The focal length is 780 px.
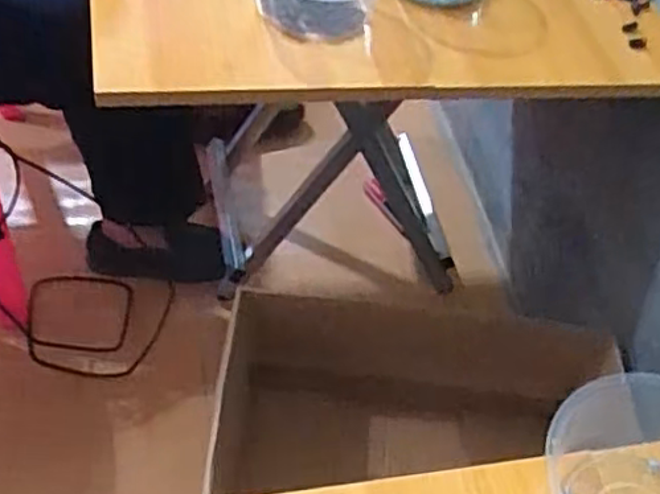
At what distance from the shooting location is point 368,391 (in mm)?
1048

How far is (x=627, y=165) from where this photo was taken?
115.4cm

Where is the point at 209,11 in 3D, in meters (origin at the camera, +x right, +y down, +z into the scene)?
(-0.124, -0.241, 0.871)

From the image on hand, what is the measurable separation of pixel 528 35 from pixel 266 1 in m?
0.26

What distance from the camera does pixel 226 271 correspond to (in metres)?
1.17

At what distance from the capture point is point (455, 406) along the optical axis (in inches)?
40.24

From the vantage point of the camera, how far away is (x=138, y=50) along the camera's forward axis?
0.86 metres

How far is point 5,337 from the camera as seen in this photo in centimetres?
110.9

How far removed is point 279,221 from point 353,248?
7.28 inches

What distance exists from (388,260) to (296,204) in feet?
0.70

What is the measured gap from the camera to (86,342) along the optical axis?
115.8 centimetres

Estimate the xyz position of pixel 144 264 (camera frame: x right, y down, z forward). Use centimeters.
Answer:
(-28.3, 3.2, 122.8)

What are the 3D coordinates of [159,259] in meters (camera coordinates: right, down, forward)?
(-0.261, 0.024, 1.228)

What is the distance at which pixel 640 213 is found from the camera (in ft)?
3.72

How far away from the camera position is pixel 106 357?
3.669 ft

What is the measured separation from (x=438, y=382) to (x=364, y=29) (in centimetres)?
45.6

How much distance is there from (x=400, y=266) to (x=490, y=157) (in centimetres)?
26.7

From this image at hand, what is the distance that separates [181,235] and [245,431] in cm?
32.4
